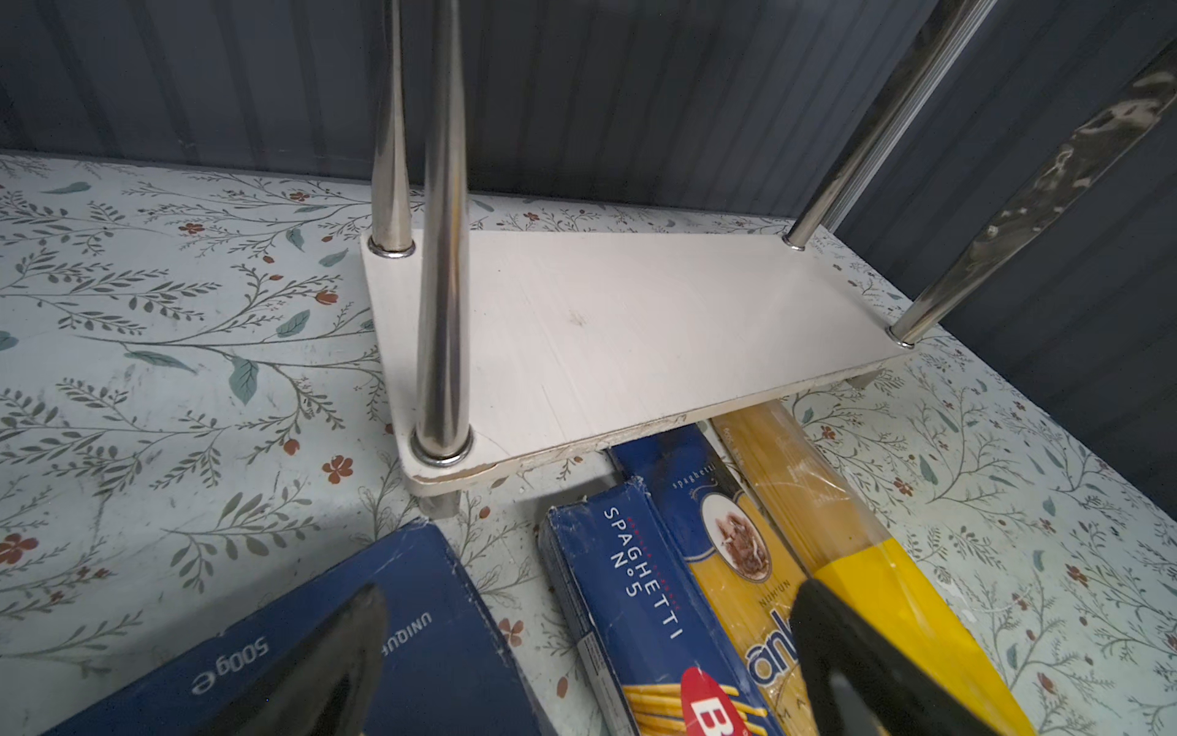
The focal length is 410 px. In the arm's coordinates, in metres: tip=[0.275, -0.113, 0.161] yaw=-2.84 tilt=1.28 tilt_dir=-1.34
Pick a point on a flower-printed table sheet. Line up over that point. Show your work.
Flower-printed table sheet: at (202, 471)
Spot straight below the gripper: (531, 687)
Error right in the image ~ -0.182 m
Error up in the image ~ 0.096 m
Image right, in the arm's axes = (cos(yaw), sin(yaw)) = (cos(-2.84), sin(-2.84)) = (-0.955, -0.297)
Image up, in the arm's axes = (-sin(yaw), cos(yaw)) = (0.297, -0.955)
Move = error right * image right + error up * image up = -0.182 * (-0.955, -0.297) + 0.096 * (0.297, -0.955) = (0.202, -0.038) m
Target = tip + move = (0.275, -0.113) + (0.202, -0.038) = (0.477, -0.151) m
Length of the move = sqrt(0.202**2 + (-0.038)**2) = 0.206 m
Lined up before moving (within 0.02 m)? 0.206 >= 0.02, so no
